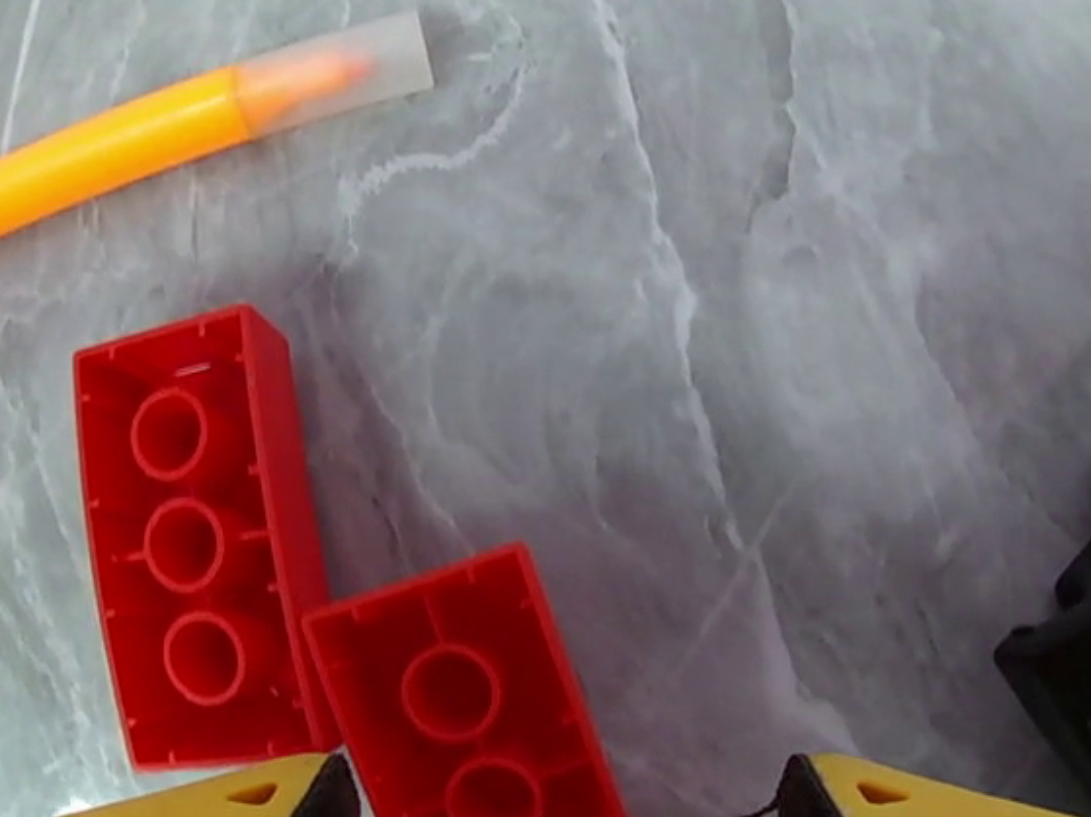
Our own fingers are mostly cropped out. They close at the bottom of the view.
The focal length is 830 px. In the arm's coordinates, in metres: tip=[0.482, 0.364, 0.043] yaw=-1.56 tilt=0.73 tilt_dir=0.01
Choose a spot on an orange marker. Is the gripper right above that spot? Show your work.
Orange marker: pixel (188, 119)
Where the gripper would land: (575, 780)
Gap right in the image ≈ -0.068 m
Gap up in the image ≈ 0.105 m
Image right, in the arm's axes = (cos(yaw), sin(yaw)) = (cos(-1.56), sin(-1.56)) = (0.011, -1.000)
Image up, in the arm's axes = (-sin(yaw), cos(yaw)) = (1.000, 0.011)
Move = gap right × image right + gap up × image up = -0.068 × (0.011, -1.000) + 0.105 × (1.000, 0.011) = (0.104, 0.069) m
New position = tip + move = (0.482, 0.364) + (0.104, 0.069) = (0.586, 0.433) m
Distance to move = √(0.104² + 0.069²) = 0.125 m
Lined up (within 0.02 m)? 0.125 ≥ 0.02, so no
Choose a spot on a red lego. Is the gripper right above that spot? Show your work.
Red lego: pixel (449, 681)
Where the gripper would land: (575, 780)
Gap right in the image ≈ -0.017 m
Gap up in the image ≈ 0.013 m
Image right, in the arm's axes = (cos(yaw), sin(yaw)) = (cos(-1.56), sin(-1.56)) = (0.011, -1.000)
Image up, in the arm's axes = (-sin(yaw), cos(yaw)) = (1.000, 0.011)
Move = gap right × image right + gap up × image up = -0.017 × (0.011, -1.000) + 0.013 × (1.000, 0.011) = (0.013, 0.017) m
New position = tip + move = (0.482, 0.364) + (0.013, 0.017) = (0.495, 0.381) m
Distance to move = √(0.013² + 0.017²) = 0.021 m
Lined up (within 0.02 m)? 0.021 ≥ 0.02, so no
